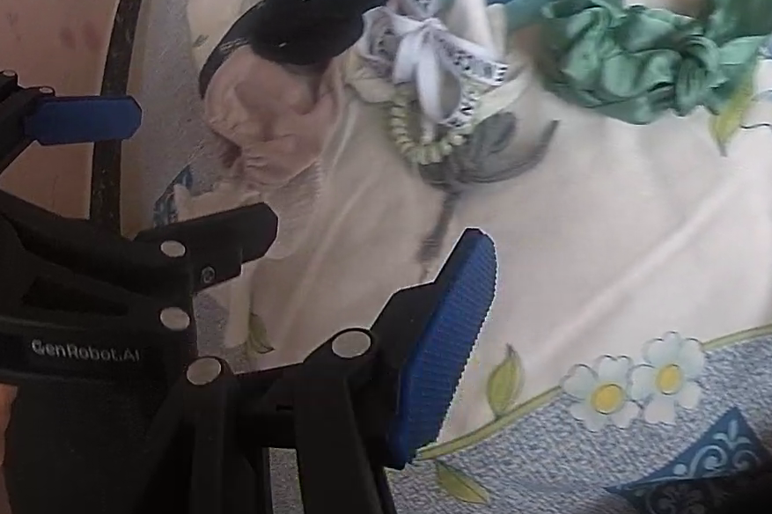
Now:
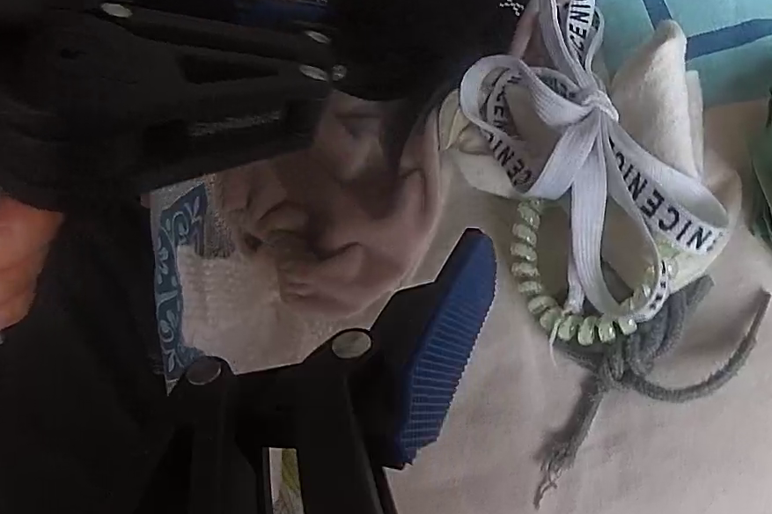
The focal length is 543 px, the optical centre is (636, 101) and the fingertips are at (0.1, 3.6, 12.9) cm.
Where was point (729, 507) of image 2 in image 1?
[552, 273]
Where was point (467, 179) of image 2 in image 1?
[364, 96]
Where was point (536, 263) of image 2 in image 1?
[405, 127]
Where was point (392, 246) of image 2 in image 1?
[313, 132]
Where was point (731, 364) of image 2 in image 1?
[535, 164]
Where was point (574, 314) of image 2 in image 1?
[427, 145]
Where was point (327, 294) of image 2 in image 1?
[274, 163]
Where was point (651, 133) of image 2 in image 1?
[463, 31]
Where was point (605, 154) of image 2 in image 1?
[433, 42]
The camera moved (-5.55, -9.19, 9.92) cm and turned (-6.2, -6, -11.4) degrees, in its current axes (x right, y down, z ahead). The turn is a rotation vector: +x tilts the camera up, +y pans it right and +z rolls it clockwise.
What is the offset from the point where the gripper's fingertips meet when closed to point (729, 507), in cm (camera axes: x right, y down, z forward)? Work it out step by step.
Same point in image 1: (552, 273)
Lens distortion: too large to triangulate
Estimated depth ≈ 14.5 cm
Right of the camera ≈ 3.2 cm
Down from the camera ≈ 13.8 cm
Offset = (right, down, depth) - fingertips = (3.2, 13.8, 14.5) - (0.1, 3.6, 12.9) = (3.1, 10.2, 1.6) cm
If I closed now, would that point be between the fingertips? no
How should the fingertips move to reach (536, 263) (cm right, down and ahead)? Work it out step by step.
Same point in image 1: (405, 127)
Lens distortion: small
With the camera's turn undone = (405, 127) rotated by (6.2, 6, 11.4) degrees = (473, 29)
Shift in y = 29 - 263 = -234 px
Pixels from centre = 29 - 101 = -72 px
Depth = (focal length * move down - pixels from centre * move ahead) / shift = (543 * (-9.19) - (-72) * 9.92) / (-234) = (-4990.17 - (-714.24)) / (-234) = -4275.93 / (-234) = 18.3 cm
Right of the camera ≈ -3.5 cm
Down from the camera ≈ 5.7 cm
Offset = (right, down, depth) - fingertips = (-3.5, 5.7, 18.3) - (0.1, 3.6, 12.9) = (-3.6, 2.1, 5.4) cm
If I closed now, would that point be between the fingertips? no
